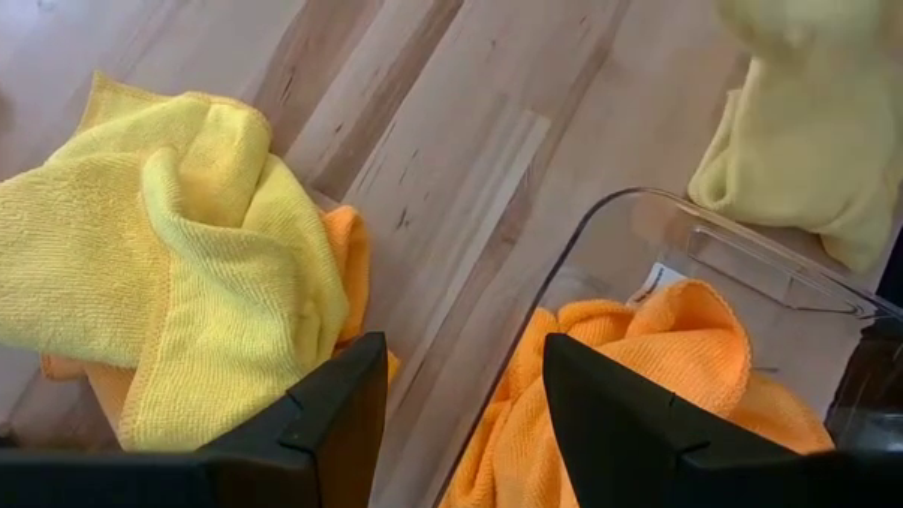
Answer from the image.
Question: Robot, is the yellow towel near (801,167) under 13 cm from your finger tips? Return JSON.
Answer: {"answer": false}

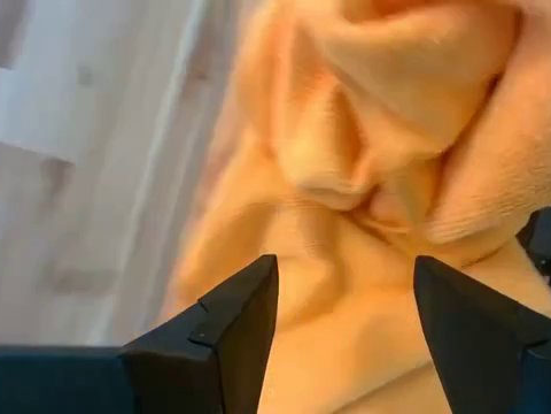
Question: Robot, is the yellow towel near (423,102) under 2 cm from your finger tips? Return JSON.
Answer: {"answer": false}

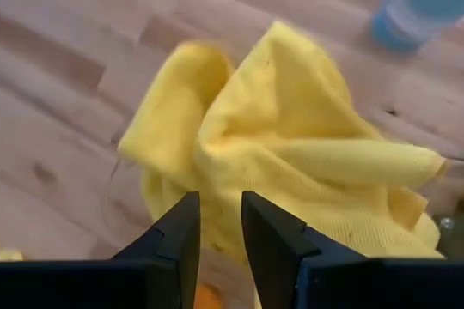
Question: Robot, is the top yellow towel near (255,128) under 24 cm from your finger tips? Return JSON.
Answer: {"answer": true}

